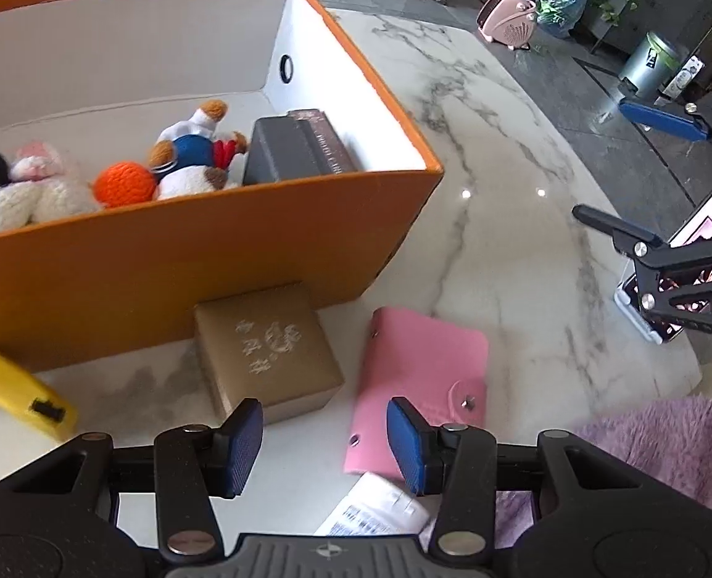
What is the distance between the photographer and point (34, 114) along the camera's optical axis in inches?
10.84

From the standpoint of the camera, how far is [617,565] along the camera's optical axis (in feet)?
0.161

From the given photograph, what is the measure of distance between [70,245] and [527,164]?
44.3cm

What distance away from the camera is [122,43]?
267 millimetres

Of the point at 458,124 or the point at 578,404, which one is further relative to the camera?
the point at 458,124

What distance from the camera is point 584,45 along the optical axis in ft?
7.369

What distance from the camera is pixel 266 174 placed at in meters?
0.231

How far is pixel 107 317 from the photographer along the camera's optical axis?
0.188m

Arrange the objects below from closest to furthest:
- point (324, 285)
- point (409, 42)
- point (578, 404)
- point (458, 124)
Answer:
point (324, 285), point (578, 404), point (458, 124), point (409, 42)

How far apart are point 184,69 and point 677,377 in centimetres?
53.1

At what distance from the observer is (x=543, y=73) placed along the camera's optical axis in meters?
1.742

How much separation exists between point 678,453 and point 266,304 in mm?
240

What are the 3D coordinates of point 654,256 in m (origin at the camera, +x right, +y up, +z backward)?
(0.160, 0.018, -0.209)

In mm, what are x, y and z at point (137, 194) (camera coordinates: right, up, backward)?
(-115, 51, -221)

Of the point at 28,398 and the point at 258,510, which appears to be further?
the point at 258,510

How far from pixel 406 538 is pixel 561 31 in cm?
277.4

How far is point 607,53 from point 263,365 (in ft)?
10.098

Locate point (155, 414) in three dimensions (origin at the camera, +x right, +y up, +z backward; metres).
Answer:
(-0.104, -0.065, -0.217)

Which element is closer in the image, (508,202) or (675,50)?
(508,202)

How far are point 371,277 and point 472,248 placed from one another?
0.392 feet

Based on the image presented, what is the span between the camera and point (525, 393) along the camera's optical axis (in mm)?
302

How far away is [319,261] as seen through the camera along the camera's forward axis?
0.745ft

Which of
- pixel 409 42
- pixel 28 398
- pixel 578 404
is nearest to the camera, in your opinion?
pixel 28 398
